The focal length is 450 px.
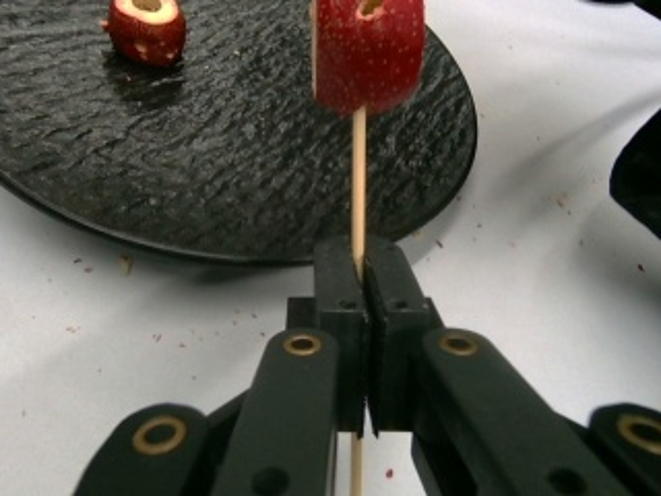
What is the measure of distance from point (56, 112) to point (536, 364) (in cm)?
18.5

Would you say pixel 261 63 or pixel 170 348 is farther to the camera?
pixel 261 63

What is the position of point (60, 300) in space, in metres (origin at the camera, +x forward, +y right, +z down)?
(0.126, -0.079, 0.015)

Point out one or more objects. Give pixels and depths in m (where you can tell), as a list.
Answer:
- skewer (360, 176)
- plate (211, 164): 0.156 m

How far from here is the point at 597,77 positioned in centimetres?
30.3

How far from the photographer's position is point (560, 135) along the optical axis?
251mm

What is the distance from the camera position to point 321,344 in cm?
7.2

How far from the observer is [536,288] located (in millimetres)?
181

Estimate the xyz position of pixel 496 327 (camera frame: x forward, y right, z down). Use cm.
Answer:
(16.5, 6.0, 2.9)

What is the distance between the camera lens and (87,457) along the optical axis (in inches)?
4.21

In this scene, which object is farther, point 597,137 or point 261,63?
point 597,137

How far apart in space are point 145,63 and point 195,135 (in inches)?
1.69

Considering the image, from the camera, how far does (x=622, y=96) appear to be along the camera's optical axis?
0.30 meters

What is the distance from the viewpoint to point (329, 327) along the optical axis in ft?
0.26

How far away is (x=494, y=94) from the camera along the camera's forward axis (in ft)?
0.84

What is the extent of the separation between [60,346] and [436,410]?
0.343 feet

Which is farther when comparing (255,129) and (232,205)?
(255,129)

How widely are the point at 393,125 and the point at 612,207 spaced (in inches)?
4.73
